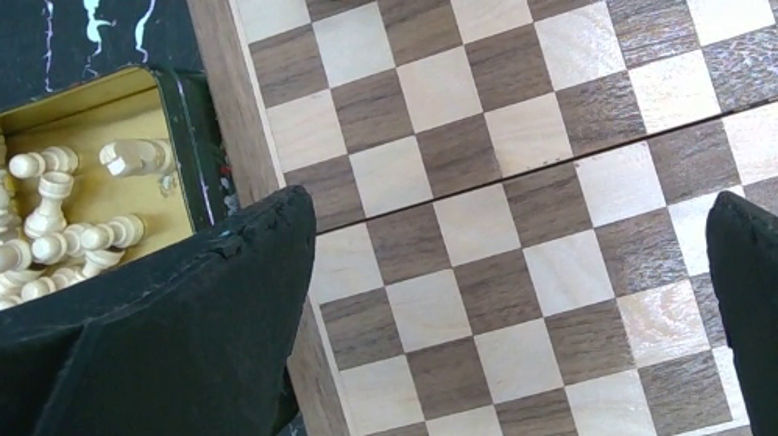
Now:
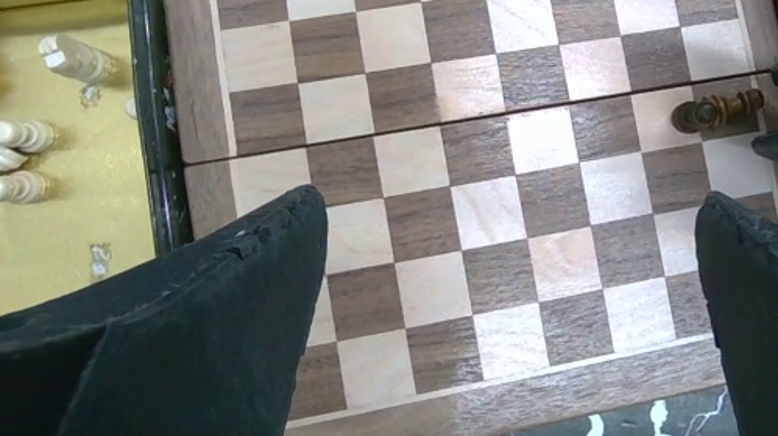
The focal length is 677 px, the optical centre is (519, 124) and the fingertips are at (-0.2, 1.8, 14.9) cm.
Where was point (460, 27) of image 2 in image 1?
[510, 66]
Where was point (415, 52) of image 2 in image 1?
[465, 102]
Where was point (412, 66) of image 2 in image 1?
[463, 119]
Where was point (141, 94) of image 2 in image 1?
[190, 190]
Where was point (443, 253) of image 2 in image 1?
[523, 321]
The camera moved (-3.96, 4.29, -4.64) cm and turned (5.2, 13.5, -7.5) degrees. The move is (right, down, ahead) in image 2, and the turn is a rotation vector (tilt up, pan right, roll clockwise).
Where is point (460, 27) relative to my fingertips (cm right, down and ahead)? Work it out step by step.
In image 1: (510, 66)
Lens distortion: small
Corrected for the turn = (510, 66) rotated by (-5.2, -13.5, 7.5) degrees = (352, 116)
Disparity in x = 352 - 460 = -108 px
Pixels from centre = 352 - 519 = -167 px
Depth = (focal length * move right - pixels from centre * move ahead) / disparity = (677 * (-3.96) - (-167) * (-4.64)) / (-108) = (-2680.92 - 774.88) / (-108) = -3455.8 / (-108) = 32.0 cm
Right of the camera = (x - centre x) * depth / focal length = (460 - 519) * 32.0 / 677 = -2.8 cm
Down from the camera = (y - centre y) * depth / focal length = (27 - 124) * 32.0 / 677 = -4.6 cm
From the fingertips = (right, down, depth) - fingertips = (-2.8, -4.6, 32.0) - (-0.2, 1.8, 14.9) = (-2.6, -6.4, 17.1) cm
Would closing now pinch that exact spot? no
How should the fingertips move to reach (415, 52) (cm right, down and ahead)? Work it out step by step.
In image 1: (465, 102)
Lens distortion: small
Corrected for the turn = (465, 102) rotated by (-5.2, -13.5, 7.5) degrees = (298, 146)
Disparity in x = 298 - 415 = -117 px
Pixels from centre = 298 - 519 = -221 px
Depth = (focal length * move right - pixels from centre * move ahead) / disparity = (677 * (-3.96) - (-221) * (-4.64)) / (-117) = (-2680.92 - 1025.44) / (-117) = -3706.36 / (-117) = 31.7 cm
Right of the camera = (x - centre x) * depth / focal length = (415 - 519) * 31.7 / 677 = -4.9 cm
Down from the camera = (y - centre y) * depth / focal length = (52 - 124) * 31.7 / 677 = -3.4 cm
From the fingertips = (right, down, depth) - fingertips = (-4.9, -3.4, 31.7) - (-0.2, 1.8, 14.9) = (-4.7, -5.2, 16.8) cm
Would closing now pinch that exact spot? no
